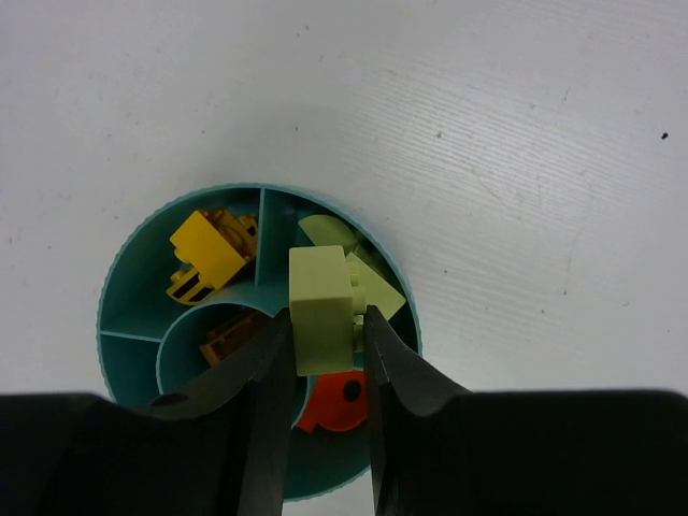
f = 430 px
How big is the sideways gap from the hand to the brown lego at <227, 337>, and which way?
Looks like 0.046 m left.

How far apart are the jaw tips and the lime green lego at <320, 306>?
Approximately 0.018 m.

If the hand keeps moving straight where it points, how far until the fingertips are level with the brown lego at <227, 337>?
0.012 m in the pointing direction.

